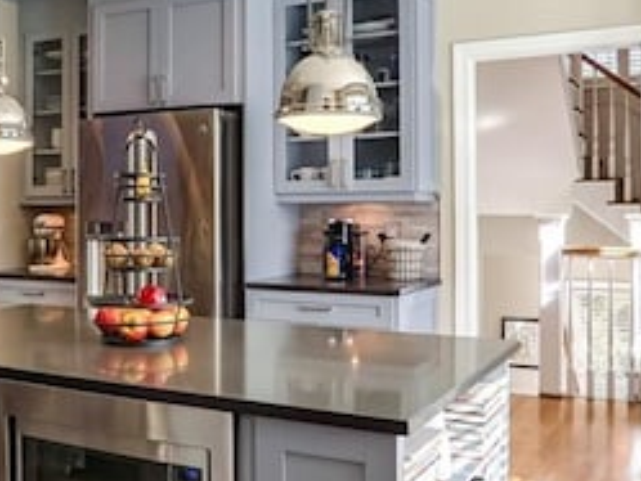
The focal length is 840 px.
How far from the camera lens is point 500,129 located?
246 inches

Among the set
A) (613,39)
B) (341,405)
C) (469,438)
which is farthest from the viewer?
(613,39)

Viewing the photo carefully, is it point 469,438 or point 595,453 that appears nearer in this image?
point 469,438

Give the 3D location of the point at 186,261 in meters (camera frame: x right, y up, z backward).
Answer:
(-0.68, -0.10, -4.16)

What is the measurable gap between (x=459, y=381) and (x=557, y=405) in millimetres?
3734

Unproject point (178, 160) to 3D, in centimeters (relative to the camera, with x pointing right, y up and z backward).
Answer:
(-72, 40, -416)

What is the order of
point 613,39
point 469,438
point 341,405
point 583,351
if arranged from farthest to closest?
point 583,351, point 613,39, point 469,438, point 341,405

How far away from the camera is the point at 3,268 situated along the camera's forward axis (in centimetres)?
517

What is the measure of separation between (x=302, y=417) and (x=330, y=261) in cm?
268

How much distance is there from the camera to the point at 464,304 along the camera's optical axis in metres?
4.33

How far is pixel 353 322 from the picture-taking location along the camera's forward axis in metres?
3.98

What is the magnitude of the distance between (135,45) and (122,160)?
2.08 ft

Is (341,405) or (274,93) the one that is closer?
(341,405)

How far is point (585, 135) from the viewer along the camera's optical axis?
6.58 m

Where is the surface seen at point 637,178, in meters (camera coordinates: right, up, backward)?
(2.31, 0.47, -6.39)

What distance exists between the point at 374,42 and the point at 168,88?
1.09m

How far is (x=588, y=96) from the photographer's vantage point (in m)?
6.69

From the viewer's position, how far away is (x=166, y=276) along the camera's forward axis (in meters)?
4.11

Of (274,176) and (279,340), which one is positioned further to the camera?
(274,176)

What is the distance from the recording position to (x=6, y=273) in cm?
488

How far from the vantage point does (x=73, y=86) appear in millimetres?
4997

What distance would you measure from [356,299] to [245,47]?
1.36 m

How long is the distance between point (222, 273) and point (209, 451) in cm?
234
